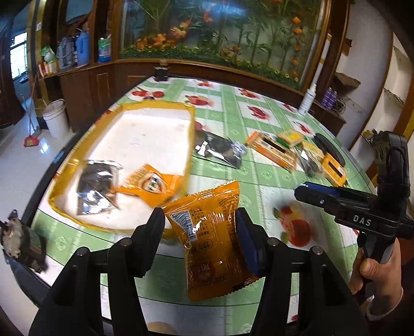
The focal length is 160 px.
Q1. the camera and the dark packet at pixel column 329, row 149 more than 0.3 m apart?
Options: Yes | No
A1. Yes

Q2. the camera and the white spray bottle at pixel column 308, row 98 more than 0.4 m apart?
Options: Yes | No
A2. Yes

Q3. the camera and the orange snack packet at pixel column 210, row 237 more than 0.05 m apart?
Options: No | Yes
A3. Yes

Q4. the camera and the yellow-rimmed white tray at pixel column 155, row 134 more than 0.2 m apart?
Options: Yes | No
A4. Yes

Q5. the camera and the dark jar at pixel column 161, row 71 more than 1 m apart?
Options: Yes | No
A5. No

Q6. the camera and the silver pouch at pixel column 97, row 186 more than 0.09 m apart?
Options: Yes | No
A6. Yes

